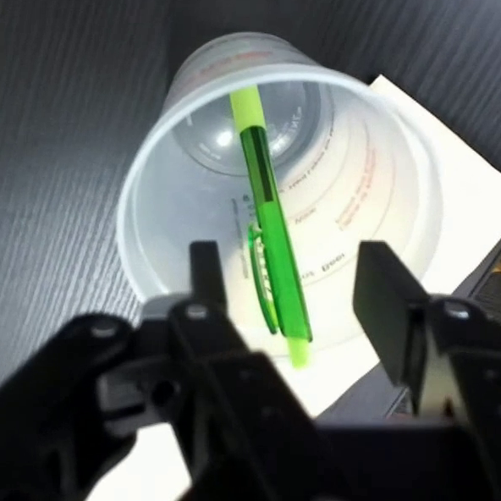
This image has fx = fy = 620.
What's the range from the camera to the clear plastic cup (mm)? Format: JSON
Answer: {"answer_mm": 239}
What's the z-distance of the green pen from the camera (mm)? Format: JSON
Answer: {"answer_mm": 202}
